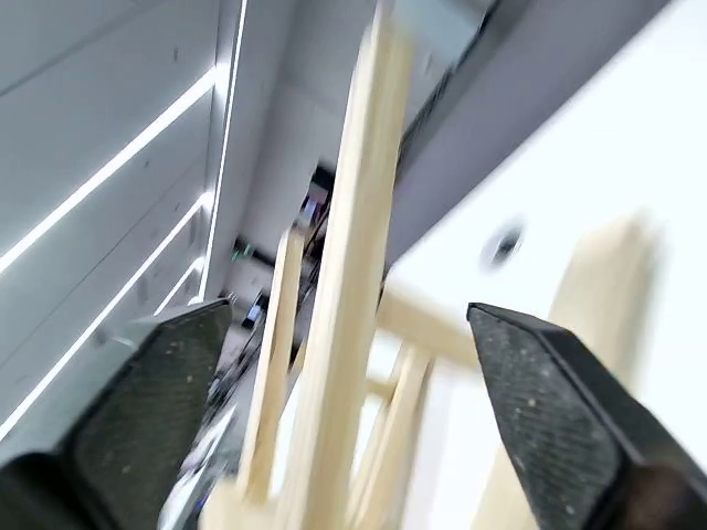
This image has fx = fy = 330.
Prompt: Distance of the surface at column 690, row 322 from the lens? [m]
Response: 0.15 meters

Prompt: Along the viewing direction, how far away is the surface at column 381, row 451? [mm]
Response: 292 millimeters

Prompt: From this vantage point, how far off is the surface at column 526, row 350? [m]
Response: 0.07 meters

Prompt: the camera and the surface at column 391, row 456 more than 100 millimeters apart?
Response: yes

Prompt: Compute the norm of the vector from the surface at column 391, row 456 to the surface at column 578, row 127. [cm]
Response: 34 centimeters

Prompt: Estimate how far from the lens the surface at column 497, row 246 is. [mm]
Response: 333 millimeters

